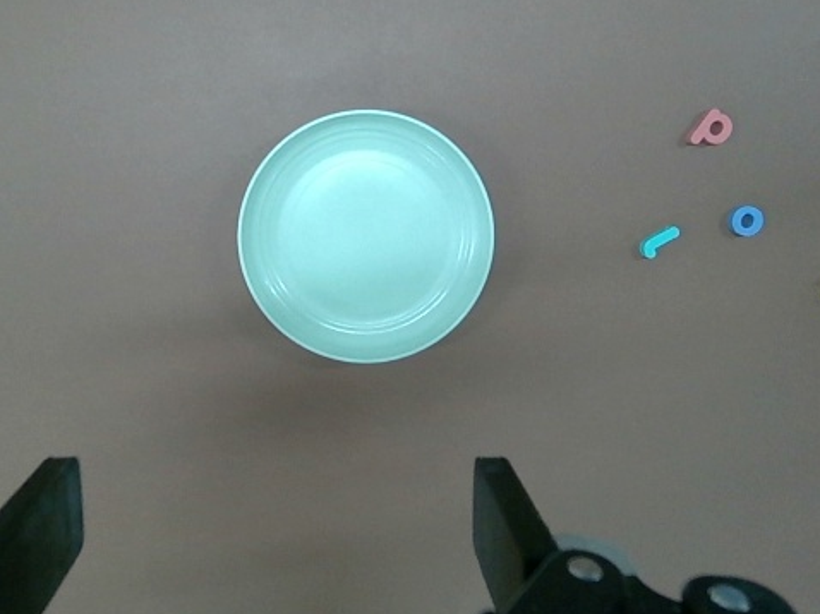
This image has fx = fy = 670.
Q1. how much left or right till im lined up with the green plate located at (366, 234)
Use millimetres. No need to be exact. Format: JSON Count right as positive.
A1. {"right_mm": 46}

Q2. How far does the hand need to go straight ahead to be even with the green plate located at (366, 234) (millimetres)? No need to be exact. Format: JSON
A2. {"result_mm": 371}

